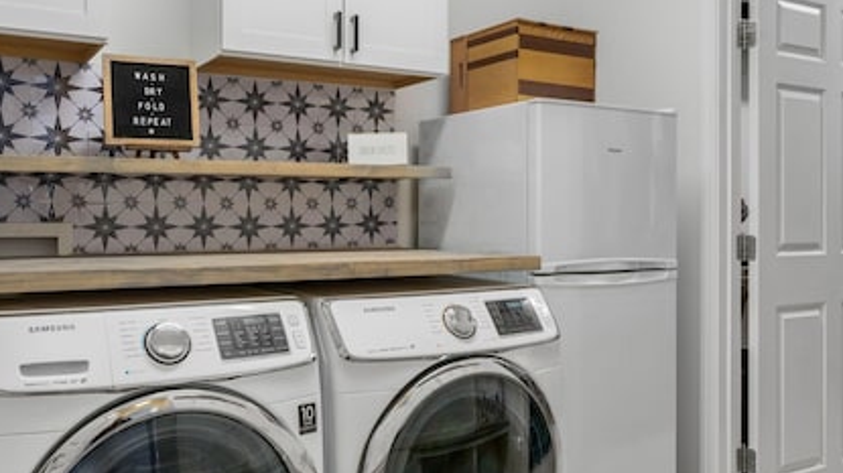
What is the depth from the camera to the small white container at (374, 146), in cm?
259.6
